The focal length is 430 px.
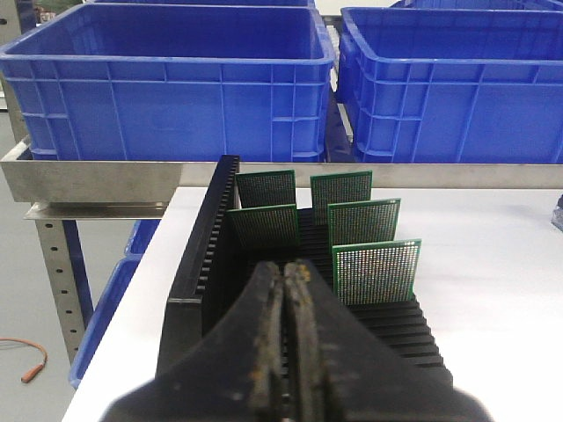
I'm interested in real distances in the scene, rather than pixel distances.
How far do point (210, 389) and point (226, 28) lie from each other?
32.25 inches

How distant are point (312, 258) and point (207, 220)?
0.118 m

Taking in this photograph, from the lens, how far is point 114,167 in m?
0.600

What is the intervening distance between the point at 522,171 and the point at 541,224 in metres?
0.114

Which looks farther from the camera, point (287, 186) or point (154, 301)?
point (287, 186)

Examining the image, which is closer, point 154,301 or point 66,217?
point 154,301

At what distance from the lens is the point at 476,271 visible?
0.442 metres

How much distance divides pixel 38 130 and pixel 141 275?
29.2 cm

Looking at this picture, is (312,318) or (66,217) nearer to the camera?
(312,318)

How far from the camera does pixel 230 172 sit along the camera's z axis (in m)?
0.426

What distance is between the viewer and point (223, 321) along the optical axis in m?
0.088

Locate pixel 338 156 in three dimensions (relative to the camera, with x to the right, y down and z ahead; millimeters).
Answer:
(82, -50, 628)

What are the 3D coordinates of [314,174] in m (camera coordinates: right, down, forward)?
(0.046, -0.024, 0.614)

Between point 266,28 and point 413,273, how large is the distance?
2.032 feet

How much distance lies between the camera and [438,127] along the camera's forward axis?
1.939ft

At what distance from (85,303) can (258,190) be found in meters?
0.621

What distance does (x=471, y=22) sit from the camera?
0.807 metres

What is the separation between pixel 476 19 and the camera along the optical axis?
0.805 metres

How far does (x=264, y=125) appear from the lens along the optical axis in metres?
0.584

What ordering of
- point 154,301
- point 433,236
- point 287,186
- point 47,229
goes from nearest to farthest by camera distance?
point 154,301 < point 287,186 < point 433,236 < point 47,229

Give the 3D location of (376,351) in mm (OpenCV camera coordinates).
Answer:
(16, 27, 73)

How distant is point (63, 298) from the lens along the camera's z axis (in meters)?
0.851

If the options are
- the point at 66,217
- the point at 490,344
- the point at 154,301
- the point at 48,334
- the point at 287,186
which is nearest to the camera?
the point at 490,344
